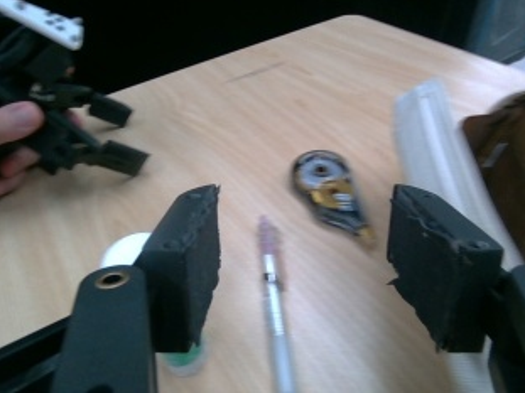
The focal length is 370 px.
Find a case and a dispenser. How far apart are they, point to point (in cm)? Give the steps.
Case: pixel (436, 147), depth ≈ 16.9 cm
Dispenser: pixel (331, 193), depth ≈ 28.3 cm
Offset in the image plane ≈ 3.8 cm
Depth offset = 28.3 - 16.9 = 11.4 cm
Total distance = √(offset in the image plane² + depth offset²) = √(3.8² + 11.4²) = 12.0 cm
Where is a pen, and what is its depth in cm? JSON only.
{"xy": [276, 306], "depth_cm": 22.9}
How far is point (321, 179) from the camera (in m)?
0.295
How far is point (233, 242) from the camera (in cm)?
27.0
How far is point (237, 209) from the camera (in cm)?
29.3
